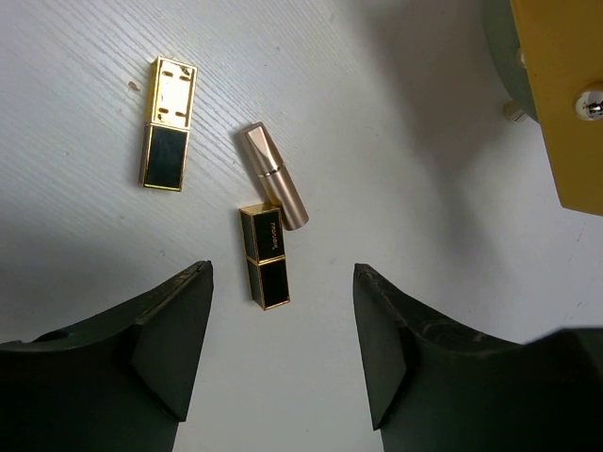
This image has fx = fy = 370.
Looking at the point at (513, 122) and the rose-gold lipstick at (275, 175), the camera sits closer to the rose-gold lipstick at (275, 175).
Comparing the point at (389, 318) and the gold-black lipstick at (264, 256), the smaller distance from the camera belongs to the point at (389, 318).
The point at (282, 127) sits 27.1 centimetres from the camera.
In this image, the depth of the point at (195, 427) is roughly 28.7 centimetres.
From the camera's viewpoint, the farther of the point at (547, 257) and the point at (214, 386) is the point at (547, 257).
